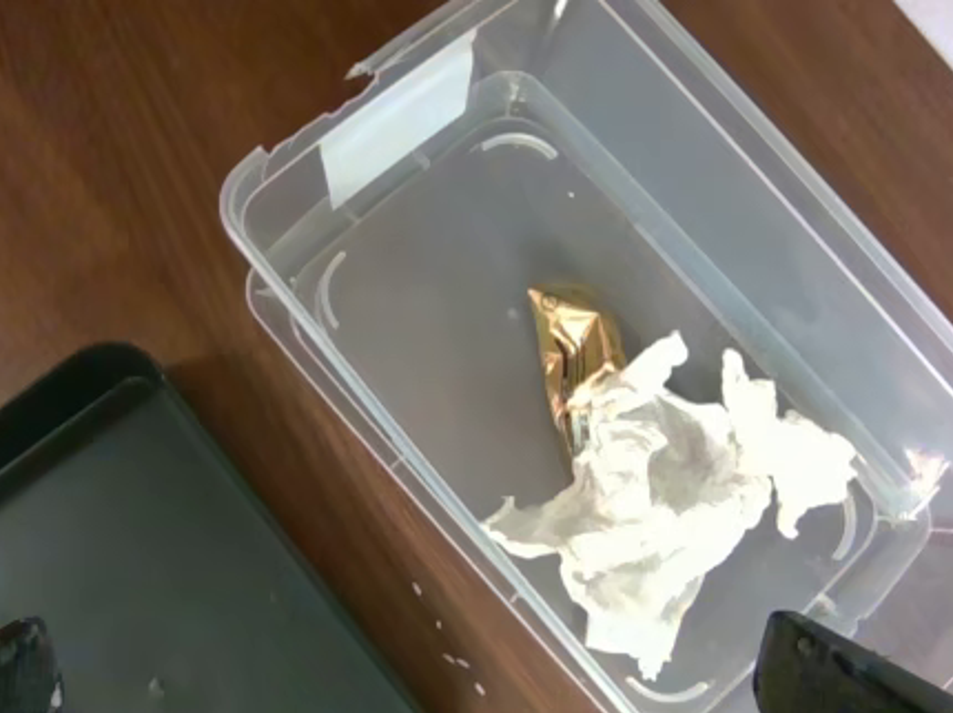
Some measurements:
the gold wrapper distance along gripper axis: 0.242 meters
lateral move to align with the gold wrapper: Right 0.075 meters
